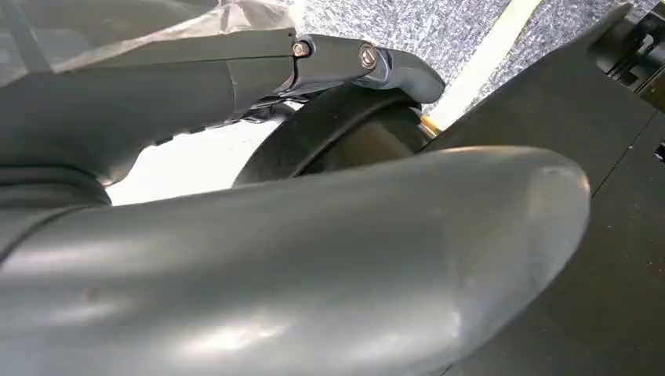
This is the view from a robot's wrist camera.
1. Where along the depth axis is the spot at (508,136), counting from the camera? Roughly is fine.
Around 12 cm
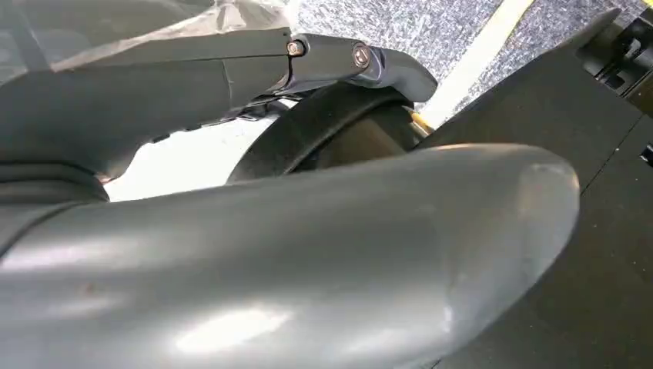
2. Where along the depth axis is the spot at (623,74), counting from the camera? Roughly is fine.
Around 17 cm
